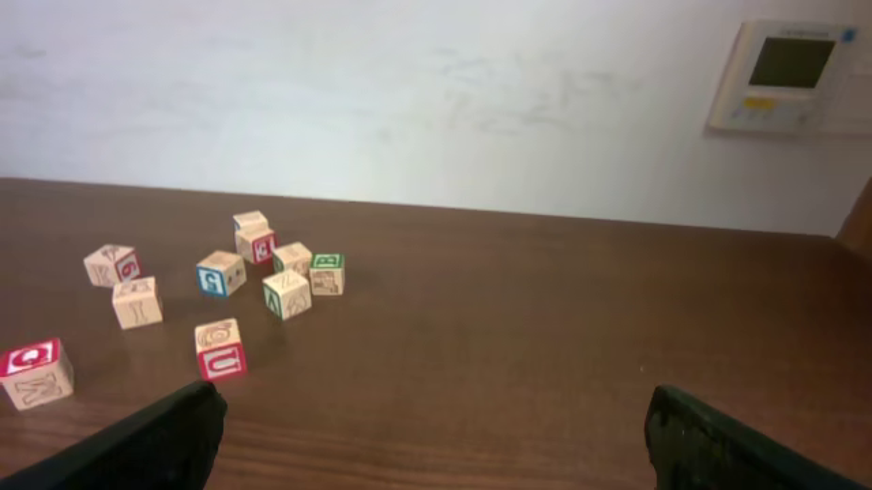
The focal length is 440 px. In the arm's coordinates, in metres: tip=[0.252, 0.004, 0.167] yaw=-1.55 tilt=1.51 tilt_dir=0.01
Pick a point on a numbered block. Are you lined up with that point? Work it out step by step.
Numbered block: at (34, 365)
Spot straight below the gripper: below the image
Gap right in the image ~ -0.261 m
Gap up in the image ~ 0.153 m
Image right, in the arm's axes = (cos(yaw), sin(yaw)) = (cos(-1.55), sin(-1.55)) = (0.021, -1.000)
Image up, in the arm's axes = (-sin(yaw), cos(yaw)) = (1.000, 0.021)
Move = gap right * image right + gap up * image up = -0.261 * (0.021, -1.000) + 0.153 * (1.000, 0.021) = (0.148, 0.264) m
Target = tip + move = (0.252, 0.004) + (0.148, 0.264) = (0.400, 0.268) m
Distance to move = sqrt(0.148**2 + 0.264**2) = 0.303 m
Lined up (within 0.02 m)? 0.303 >= 0.02, so no
